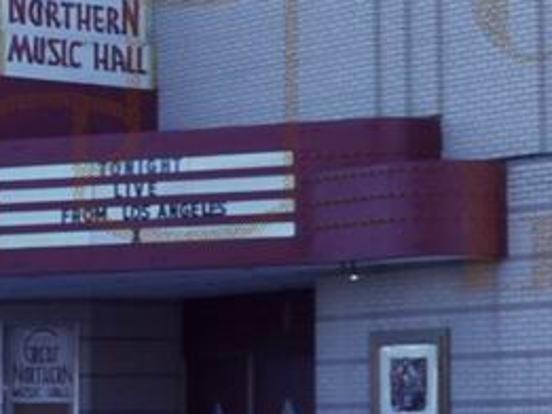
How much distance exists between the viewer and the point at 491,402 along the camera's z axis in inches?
979

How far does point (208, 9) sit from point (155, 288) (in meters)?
3.62

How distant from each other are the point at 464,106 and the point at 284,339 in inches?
235

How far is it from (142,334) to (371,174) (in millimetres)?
7578

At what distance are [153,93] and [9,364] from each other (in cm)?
443

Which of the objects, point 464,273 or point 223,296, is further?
point 223,296

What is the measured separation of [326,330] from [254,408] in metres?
4.48

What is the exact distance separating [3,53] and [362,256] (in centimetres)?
586

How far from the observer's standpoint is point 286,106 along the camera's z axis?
28037mm

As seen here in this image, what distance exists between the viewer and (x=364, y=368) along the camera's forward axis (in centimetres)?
2636

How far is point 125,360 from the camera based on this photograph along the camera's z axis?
31.3 metres

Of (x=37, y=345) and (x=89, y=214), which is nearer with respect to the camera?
(x=89, y=214)

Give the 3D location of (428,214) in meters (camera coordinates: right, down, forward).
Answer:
(1.64, 0.08, 24.66)

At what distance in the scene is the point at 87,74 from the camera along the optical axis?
29.0 meters

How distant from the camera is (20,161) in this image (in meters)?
27.2

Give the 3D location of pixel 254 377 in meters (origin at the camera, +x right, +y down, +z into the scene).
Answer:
(-0.29, 2.31, 31.18)

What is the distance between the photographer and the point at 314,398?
29.9m

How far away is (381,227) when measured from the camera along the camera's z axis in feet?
81.4

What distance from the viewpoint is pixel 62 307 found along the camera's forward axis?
102 ft

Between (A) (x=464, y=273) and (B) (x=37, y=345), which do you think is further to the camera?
(B) (x=37, y=345)

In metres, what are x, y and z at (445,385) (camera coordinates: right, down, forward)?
(1.87, 1.97, 25.36)
